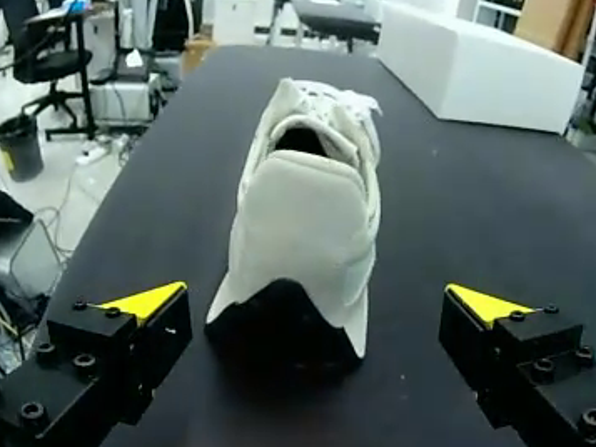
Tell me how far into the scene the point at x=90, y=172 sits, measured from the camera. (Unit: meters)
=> Somewhere near 1.552 meters.
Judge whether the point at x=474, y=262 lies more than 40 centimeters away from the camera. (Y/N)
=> N
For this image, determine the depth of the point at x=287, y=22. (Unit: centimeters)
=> It's roughly 321.5 centimeters from the lens.
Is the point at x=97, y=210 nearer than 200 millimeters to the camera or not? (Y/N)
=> N
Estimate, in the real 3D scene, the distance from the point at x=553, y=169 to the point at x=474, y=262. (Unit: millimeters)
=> They're about 290 millimeters apart.
